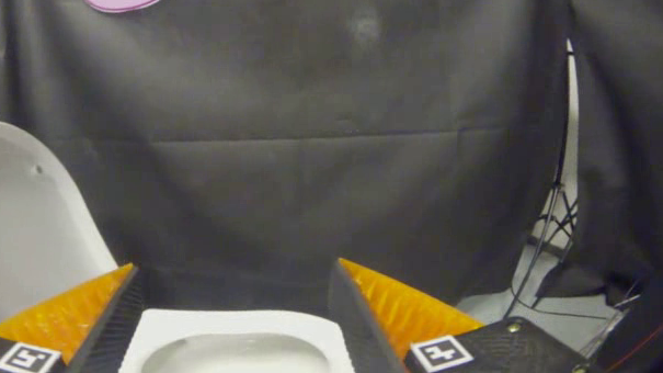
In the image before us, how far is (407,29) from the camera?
71.5cm

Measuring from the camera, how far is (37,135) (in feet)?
2.040

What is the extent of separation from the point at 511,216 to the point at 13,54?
135.4 cm

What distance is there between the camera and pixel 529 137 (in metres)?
0.841

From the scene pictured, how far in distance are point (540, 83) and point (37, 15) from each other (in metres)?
1.285

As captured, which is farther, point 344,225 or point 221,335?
point 344,225

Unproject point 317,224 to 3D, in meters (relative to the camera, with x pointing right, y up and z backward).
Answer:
(-0.030, -0.098, -0.812)

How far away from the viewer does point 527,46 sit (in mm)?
751

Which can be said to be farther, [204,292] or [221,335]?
[204,292]

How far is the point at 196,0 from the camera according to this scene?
24.81 inches

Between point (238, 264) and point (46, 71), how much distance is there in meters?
0.704

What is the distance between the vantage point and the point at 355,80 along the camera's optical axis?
0.740m

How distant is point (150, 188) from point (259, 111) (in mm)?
317

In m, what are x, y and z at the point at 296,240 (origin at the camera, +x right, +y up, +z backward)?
(-0.076, -0.143, -0.817)

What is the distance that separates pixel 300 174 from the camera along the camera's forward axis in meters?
0.779

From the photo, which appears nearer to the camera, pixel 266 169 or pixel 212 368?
pixel 212 368

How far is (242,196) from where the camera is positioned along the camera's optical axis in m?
0.770

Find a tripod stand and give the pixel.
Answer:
[552, 232]
